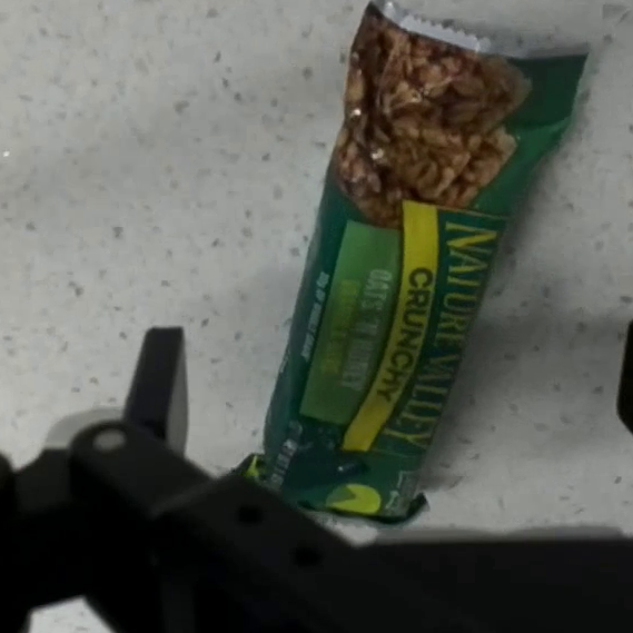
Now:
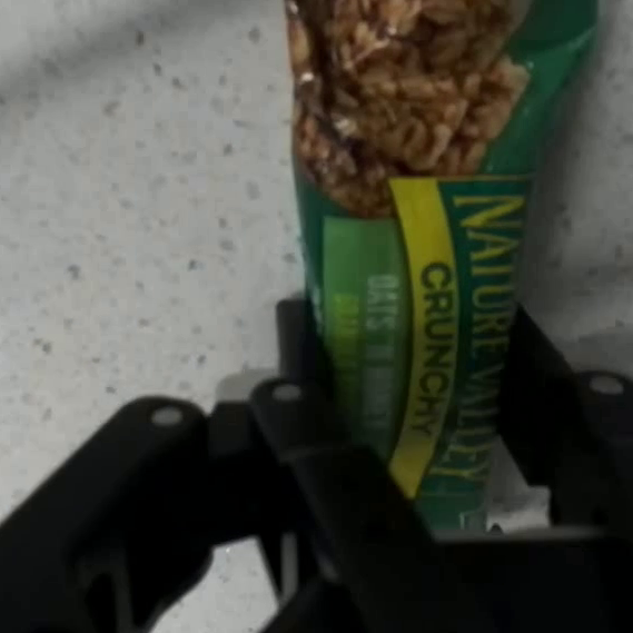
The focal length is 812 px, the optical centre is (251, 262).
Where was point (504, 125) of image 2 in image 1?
[493, 177]
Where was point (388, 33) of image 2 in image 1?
[422, 93]
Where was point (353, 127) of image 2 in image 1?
[384, 157]
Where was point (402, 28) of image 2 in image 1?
[433, 92]
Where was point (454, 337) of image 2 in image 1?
[424, 327]
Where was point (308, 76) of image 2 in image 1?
[357, 112]
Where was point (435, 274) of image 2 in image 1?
[420, 276]
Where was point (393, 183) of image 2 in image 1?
[405, 204]
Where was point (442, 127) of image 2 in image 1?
[449, 169]
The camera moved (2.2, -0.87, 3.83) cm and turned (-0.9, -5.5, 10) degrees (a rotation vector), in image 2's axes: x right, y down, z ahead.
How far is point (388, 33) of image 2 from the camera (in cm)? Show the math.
Match in image 1: (422, 93)
Lens distortion: small
Without the rotation = (422, 93) rotated by (0.9, 5.5, -10) degrees = (471, 41)
Disparity in x = 471 − 388 = 83 px
Pixels from centre = 471 − 251 = 220 px
Depth = (focal length × move right − pixels from centre × move ahead) / disparity = (812 × 2.2 − 220 × 3.83) / 83 = (1786.4 − 842.6) / 83 = 943.8 / 83 = 11.4 cm
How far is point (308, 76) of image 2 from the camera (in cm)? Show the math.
Match in image 1: (357, 112)
Lens distortion: small
Without the rotation = (357, 112) rotated by (0.9, 5.5, -10) degrees = (408, 73)
Disparity in x = 408 − 308 = 100 px
Pixels from centre = 408 − 251 = 157 px
Depth = (focal length × move right − pixels from centre × move ahead) / disparity = (812 × 2.2 − 157 × 3.83) / 100 = (1786.4 − 601.31) / 100 = 1185.09 / 100 = 11.9 cm
